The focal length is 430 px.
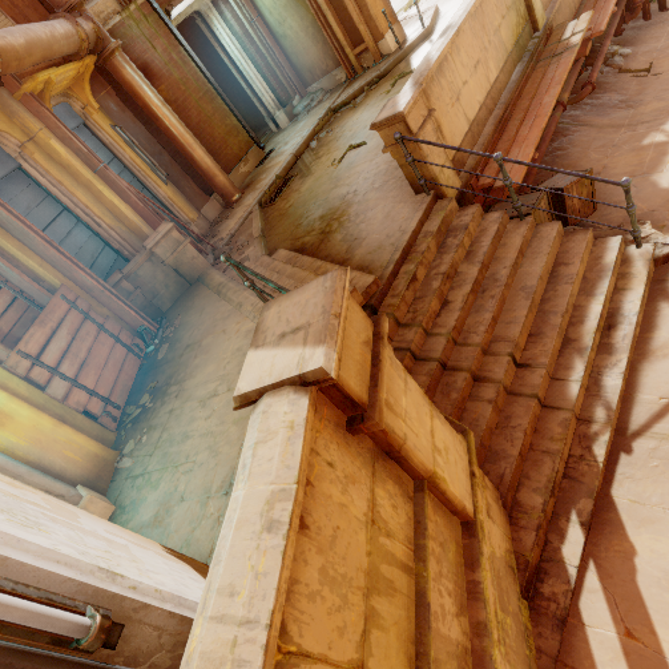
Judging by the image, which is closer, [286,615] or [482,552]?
[286,615]

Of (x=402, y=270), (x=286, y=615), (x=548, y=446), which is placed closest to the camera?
(x=286, y=615)

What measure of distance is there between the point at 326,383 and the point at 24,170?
7.49 m

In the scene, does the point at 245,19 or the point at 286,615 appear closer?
the point at 286,615

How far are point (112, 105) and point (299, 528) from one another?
37.2ft

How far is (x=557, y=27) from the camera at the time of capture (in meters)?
8.45

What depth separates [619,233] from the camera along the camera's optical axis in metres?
5.59

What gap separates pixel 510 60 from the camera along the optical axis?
763 centimetres

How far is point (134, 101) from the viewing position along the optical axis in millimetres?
10196

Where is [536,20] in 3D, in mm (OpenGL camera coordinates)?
(3660, 5696, -8144)

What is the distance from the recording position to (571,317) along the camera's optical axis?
16.4 feet

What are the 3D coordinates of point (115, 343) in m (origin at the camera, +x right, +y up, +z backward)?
(-3.25, -0.15, -6.15)

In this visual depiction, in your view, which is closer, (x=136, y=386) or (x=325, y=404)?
(x=325, y=404)

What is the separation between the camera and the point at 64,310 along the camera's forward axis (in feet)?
18.6

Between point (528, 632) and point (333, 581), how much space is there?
275 cm

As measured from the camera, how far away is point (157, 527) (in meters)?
3.70

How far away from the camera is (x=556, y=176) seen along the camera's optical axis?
6702mm

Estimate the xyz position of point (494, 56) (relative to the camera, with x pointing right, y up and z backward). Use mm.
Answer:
(2584, 4514, -7238)

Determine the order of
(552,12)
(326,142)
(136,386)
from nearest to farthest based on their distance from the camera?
(136,386)
(552,12)
(326,142)

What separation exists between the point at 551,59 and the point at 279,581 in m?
9.49

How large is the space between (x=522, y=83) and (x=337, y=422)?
26.5 feet

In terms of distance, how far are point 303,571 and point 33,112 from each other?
8.61 metres

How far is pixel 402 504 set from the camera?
2338 millimetres
